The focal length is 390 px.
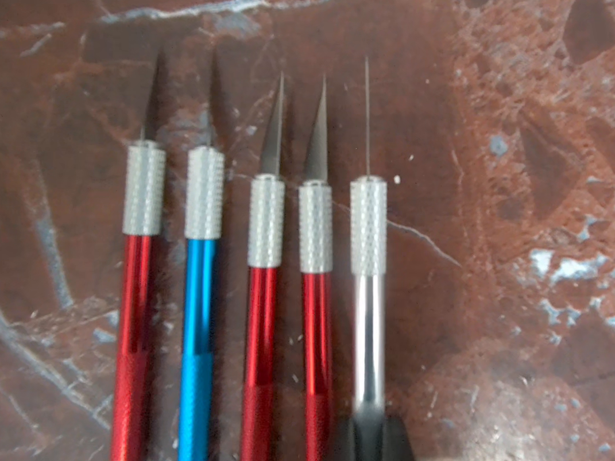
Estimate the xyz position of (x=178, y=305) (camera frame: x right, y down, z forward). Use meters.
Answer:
(-0.032, 0.018, 0.108)

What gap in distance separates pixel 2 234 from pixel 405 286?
106mm

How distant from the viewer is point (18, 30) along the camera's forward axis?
11.0cm

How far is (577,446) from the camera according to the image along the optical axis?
9.4cm

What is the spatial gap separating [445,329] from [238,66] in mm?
83

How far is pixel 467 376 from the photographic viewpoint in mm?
97

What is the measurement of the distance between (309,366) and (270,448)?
2.6 centimetres

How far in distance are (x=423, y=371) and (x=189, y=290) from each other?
0.204ft

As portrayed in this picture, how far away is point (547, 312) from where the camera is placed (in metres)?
0.09

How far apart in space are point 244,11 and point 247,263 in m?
0.06

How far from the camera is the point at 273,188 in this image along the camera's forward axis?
9.5cm

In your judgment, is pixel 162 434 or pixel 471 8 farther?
pixel 162 434

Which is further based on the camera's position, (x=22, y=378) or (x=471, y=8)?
(x=22, y=378)

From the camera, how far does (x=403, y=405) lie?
100mm

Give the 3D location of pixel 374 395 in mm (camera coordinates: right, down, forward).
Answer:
(17, 39, 97)

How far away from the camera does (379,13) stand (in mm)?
95

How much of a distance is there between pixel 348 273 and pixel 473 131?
1.86 inches

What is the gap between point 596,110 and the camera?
0.09 metres

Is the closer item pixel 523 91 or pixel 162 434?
pixel 523 91

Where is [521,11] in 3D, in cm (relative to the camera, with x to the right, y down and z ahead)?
(5.4, -5.2, 8.9)

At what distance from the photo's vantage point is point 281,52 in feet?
0.33
